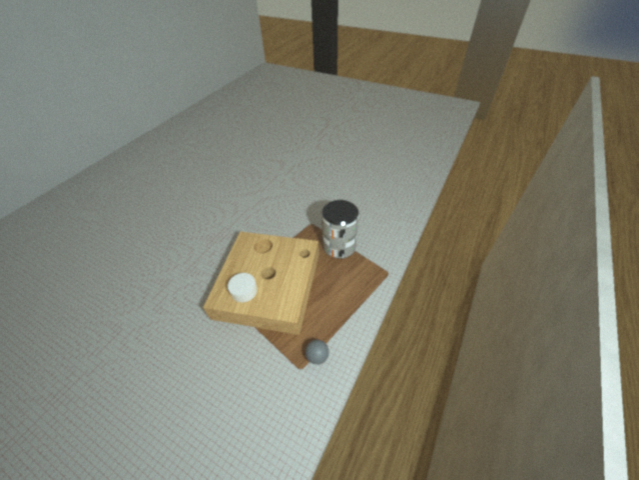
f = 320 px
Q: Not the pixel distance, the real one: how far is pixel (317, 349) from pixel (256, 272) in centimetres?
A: 19
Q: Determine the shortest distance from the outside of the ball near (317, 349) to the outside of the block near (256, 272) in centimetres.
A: 3
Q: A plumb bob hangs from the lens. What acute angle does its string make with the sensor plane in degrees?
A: 48
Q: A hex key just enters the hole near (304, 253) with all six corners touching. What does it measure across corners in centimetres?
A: 2
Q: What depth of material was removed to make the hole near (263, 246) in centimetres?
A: 2
